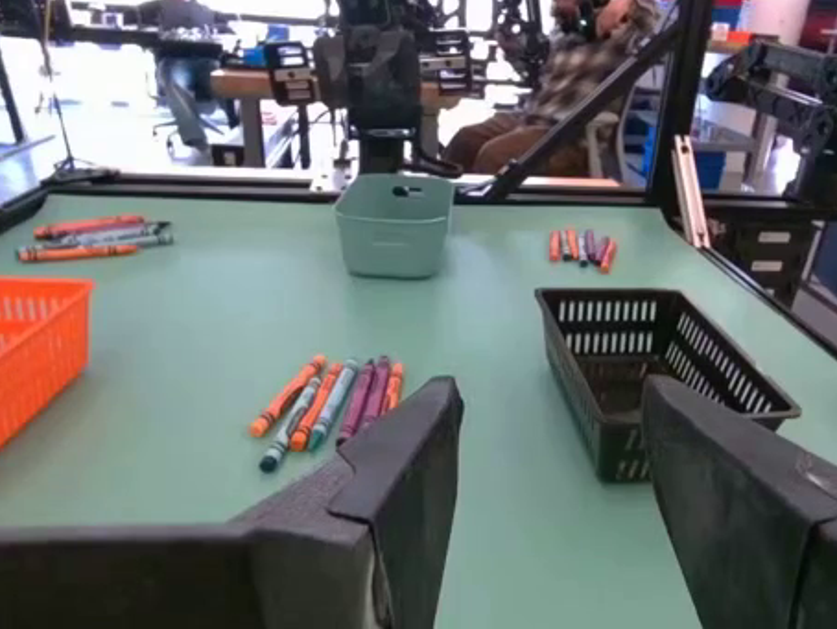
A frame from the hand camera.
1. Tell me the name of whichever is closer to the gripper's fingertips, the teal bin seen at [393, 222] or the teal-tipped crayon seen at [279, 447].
the teal-tipped crayon
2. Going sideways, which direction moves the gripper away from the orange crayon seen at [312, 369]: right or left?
right
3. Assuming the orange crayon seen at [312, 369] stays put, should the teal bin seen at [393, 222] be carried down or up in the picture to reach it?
down
